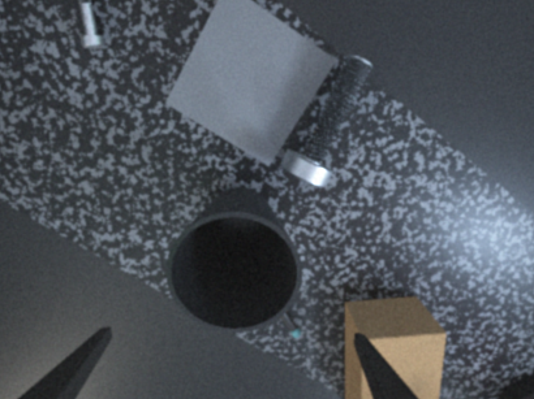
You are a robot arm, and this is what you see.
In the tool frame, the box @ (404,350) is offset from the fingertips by 12 cm to the right, 10 cm down and 11 cm forward.
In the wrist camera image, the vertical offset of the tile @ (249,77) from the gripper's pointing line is 10 cm up.
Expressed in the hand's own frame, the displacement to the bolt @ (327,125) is 6 cm to the right, 7 cm up and 13 cm forward.
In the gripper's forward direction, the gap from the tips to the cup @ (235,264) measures 12 cm.
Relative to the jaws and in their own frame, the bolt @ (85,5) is 11 cm to the left, 15 cm up and 14 cm forward.
